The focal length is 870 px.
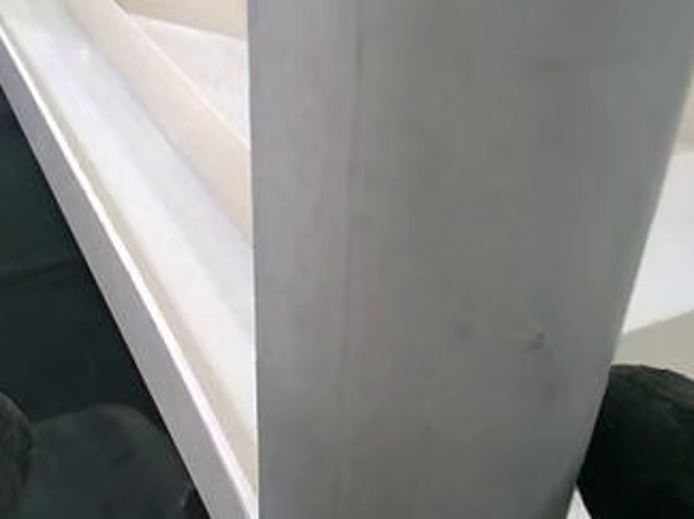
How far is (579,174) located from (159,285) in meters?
0.213

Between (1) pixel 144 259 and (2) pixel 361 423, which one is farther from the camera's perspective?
(1) pixel 144 259

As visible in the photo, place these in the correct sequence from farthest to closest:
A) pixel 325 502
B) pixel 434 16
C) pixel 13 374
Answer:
pixel 13 374, pixel 325 502, pixel 434 16

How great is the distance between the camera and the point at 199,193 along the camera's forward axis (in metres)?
0.302

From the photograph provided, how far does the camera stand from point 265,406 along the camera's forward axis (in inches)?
3.33

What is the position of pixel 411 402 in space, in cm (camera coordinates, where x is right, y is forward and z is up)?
(0.5, 7.2, -1.2)

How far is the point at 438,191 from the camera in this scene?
0.063 m

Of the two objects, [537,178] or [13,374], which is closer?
[537,178]

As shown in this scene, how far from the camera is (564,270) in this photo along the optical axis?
0.219ft

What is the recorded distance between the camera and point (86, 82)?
38.4 centimetres

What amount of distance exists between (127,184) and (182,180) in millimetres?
21

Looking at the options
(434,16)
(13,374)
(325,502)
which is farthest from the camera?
(13,374)

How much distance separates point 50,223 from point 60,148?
40 millimetres

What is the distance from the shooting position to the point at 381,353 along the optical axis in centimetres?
7.1

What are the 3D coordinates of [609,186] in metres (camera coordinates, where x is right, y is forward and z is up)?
(0.018, 0.065, 0.005)

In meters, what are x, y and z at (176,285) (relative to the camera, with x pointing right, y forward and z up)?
(-0.052, 0.262, -0.008)

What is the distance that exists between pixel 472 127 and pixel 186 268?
8.48 inches

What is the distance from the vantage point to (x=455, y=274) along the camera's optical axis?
0.216 feet

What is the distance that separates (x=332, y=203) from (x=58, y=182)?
25.0cm

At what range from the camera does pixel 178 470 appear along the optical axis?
217 mm

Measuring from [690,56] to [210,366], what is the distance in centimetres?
18.2

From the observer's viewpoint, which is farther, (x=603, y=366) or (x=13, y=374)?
(x=13, y=374)

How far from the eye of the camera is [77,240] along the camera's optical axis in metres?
0.288
